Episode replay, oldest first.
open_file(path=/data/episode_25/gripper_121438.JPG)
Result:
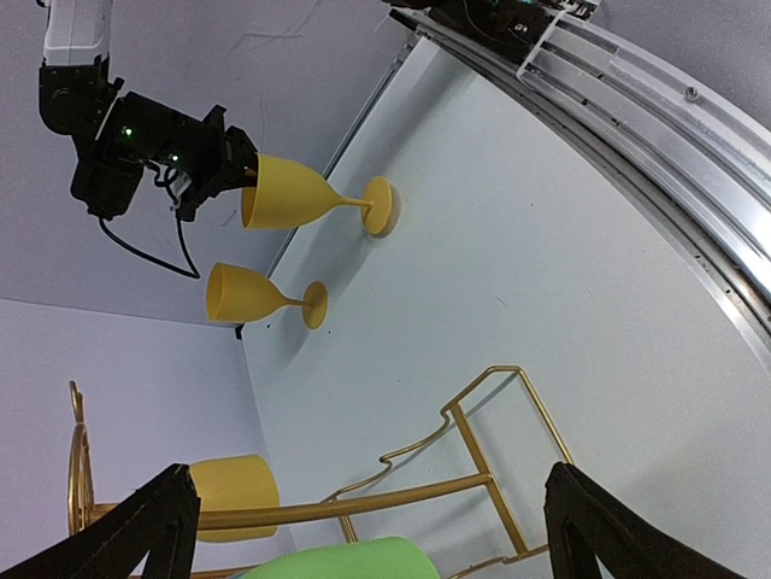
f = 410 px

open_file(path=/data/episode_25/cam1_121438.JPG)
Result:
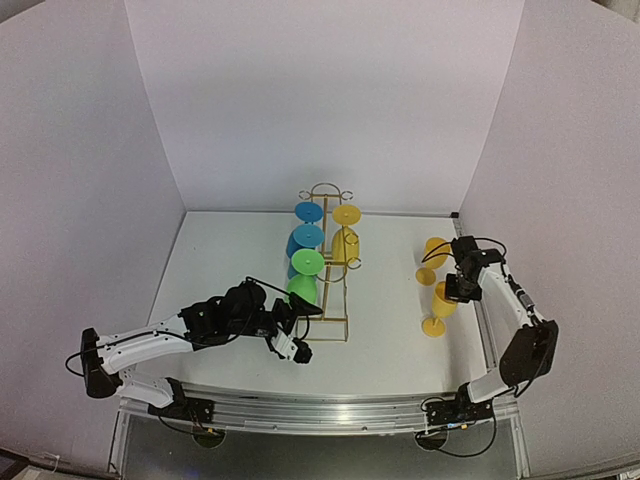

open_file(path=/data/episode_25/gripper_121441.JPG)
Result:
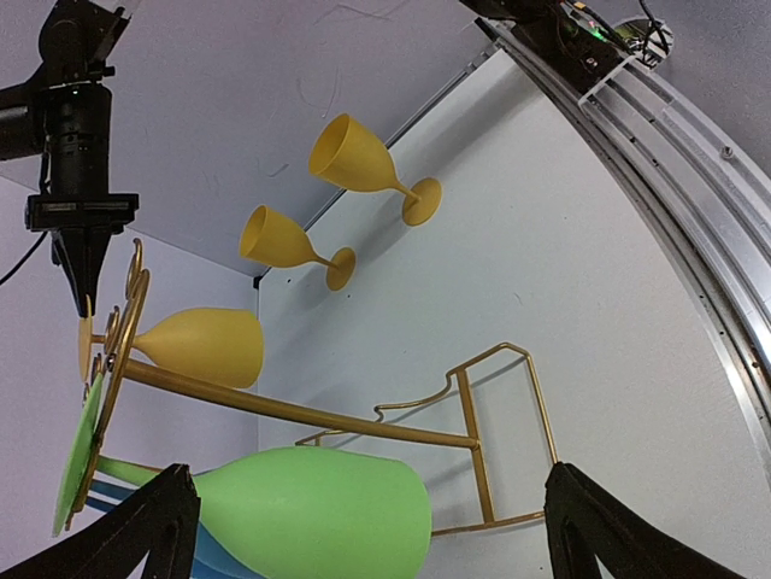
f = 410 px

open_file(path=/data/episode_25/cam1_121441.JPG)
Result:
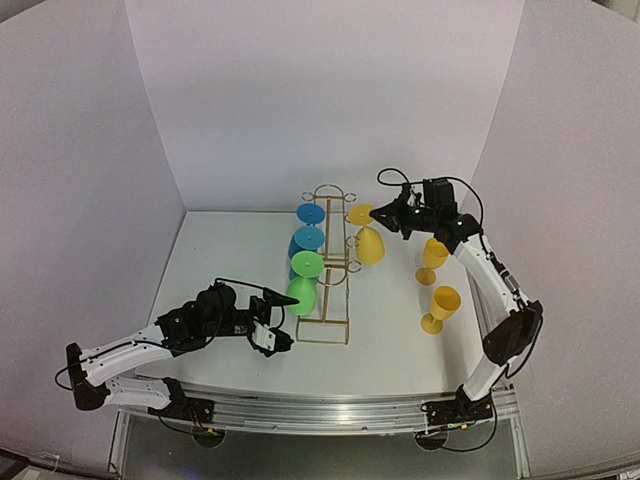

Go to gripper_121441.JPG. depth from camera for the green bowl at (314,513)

16.4 cm

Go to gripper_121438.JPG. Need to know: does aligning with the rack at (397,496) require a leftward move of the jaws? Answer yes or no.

no

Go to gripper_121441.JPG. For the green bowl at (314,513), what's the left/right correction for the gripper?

2.7 cm to the left

